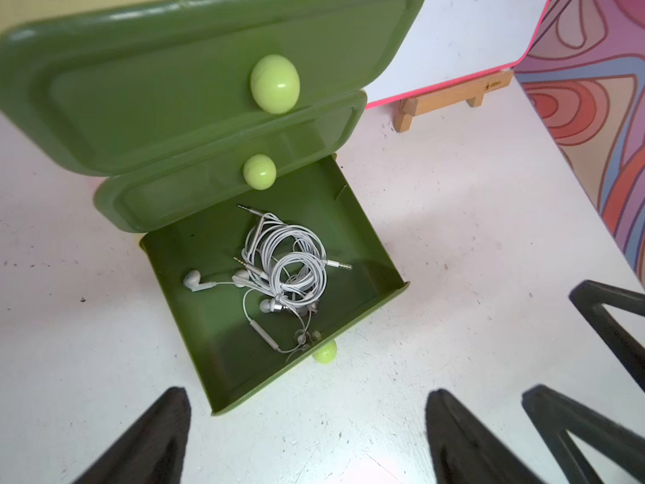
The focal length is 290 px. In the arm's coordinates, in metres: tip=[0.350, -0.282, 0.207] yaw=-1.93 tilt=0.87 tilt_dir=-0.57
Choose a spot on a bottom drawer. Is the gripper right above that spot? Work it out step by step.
Bottom drawer: at (311, 197)
Going straight down, the gripper lands at: (270, 381)
Offset right in the picture ~ 0.042 m
Offset up in the picture ~ 0.184 m
Picture right, in the arm's axes = (cos(yaw), sin(yaw)) = (cos(-1.93), sin(-1.93)) = (-0.352, -0.936)
Picture up, in the arm's axes = (-sin(yaw), cos(yaw)) = (0.936, -0.352)
Move = offset right * picture right + offset up * picture up = 0.042 * (-0.352, -0.936) + 0.184 * (0.936, -0.352) = (0.157, -0.104) m
Target = tip + move = (0.350, -0.282) + (0.157, -0.104) = (0.507, -0.386) m
Distance to move = sqrt(0.157**2 + (-0.104)**2) = 0.188 m
Lined up (within 0.02 m)? 0.188 >= 0.02, so no
